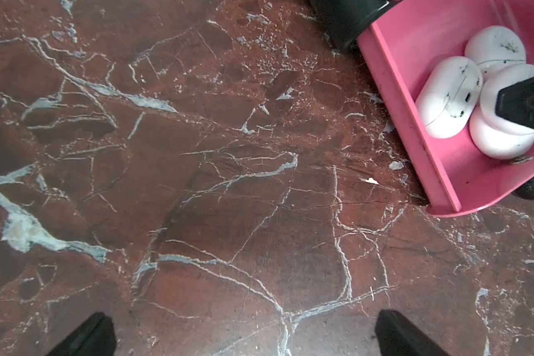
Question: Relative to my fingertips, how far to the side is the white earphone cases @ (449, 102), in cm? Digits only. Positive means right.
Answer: +15.2

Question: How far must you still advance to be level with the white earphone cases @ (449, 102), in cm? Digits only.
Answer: 14.2

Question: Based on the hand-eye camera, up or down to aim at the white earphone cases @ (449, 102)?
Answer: up

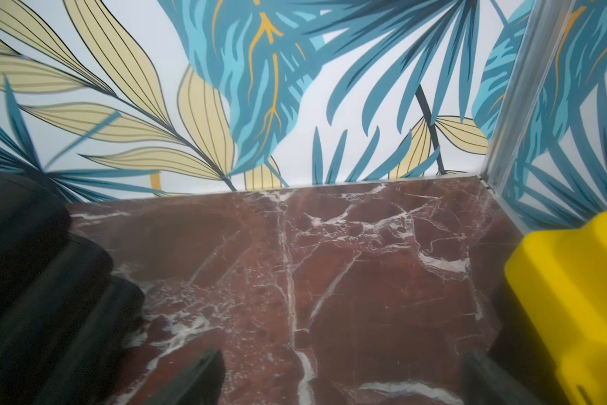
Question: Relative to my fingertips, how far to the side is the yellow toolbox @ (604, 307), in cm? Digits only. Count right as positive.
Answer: +11.8

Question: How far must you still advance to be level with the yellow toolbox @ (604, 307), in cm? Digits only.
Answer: 2.1

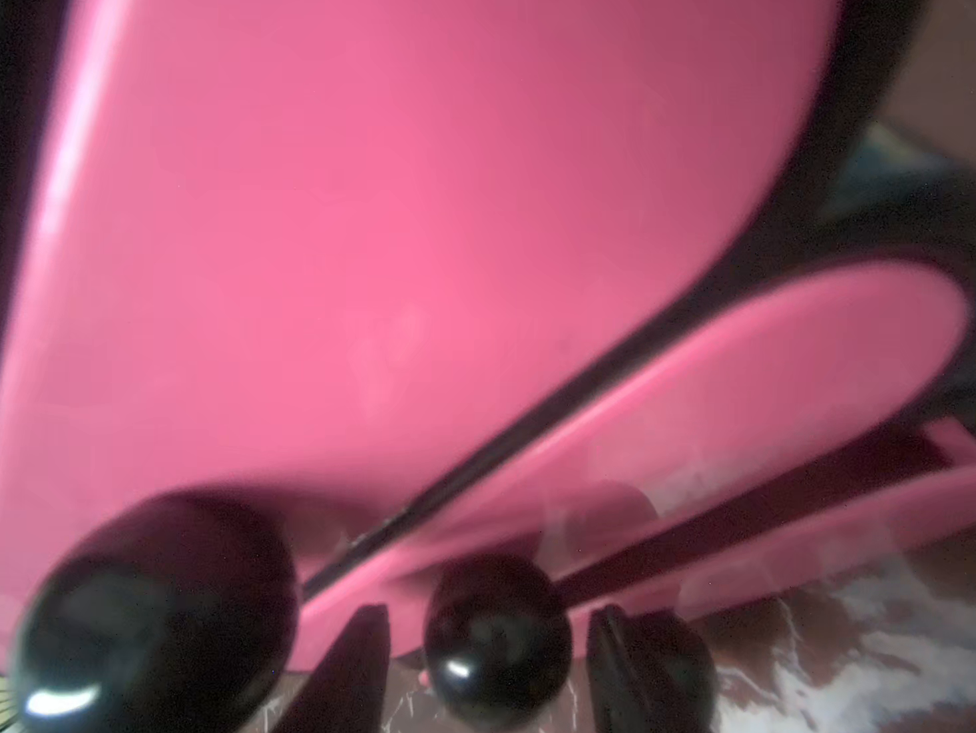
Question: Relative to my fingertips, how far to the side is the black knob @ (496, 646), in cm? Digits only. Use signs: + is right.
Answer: +0.2

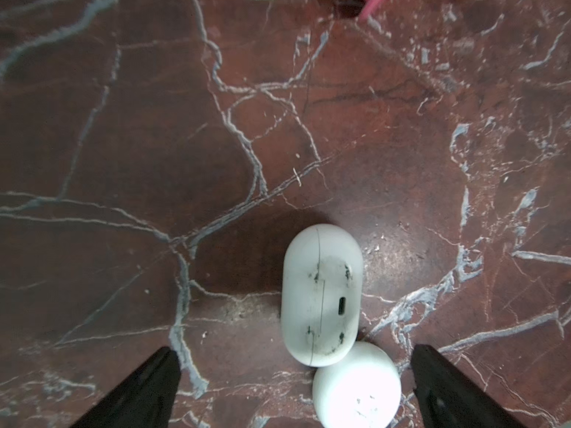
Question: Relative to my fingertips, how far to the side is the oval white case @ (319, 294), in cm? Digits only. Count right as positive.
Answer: +1.1

